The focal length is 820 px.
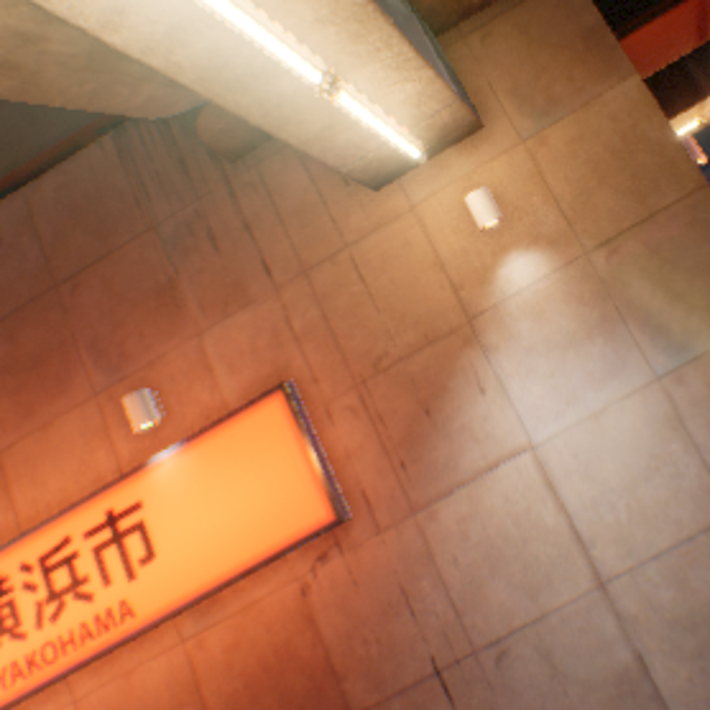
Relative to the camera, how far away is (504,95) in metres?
8.96

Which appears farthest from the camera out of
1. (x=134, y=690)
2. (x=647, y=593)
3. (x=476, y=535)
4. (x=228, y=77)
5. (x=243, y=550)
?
(x=134, y=690)

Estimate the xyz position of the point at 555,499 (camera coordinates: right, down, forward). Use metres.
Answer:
(2.13, 1.46, 8.68)

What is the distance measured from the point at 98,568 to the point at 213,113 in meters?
5.32

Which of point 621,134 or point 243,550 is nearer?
point 621,134

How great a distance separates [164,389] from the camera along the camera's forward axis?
10.6 meters

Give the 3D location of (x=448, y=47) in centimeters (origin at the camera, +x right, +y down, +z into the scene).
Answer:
(109, -367, 925)

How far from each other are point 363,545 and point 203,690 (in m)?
2.40

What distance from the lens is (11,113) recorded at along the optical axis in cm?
1183

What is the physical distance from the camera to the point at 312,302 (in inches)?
388

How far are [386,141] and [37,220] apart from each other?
5345 millimetres

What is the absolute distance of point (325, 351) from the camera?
32.1 feet

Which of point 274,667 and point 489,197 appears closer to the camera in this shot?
point 489,197

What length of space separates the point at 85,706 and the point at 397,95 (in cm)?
776

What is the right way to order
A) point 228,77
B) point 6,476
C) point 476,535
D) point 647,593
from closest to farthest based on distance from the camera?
1. point 228,77
2. point 647,593
3. point 476,535
4. point 6,476

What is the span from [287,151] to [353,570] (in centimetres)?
485

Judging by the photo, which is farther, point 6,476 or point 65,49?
point 6,476

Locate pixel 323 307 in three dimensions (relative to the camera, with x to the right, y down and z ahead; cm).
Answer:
(-32, -61, 981)

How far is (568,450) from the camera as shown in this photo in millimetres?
8633

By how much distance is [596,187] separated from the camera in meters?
8.52

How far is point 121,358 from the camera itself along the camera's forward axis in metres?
10.9

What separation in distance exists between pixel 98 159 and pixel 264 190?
2.46 m

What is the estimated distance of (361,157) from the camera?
27.9 ft
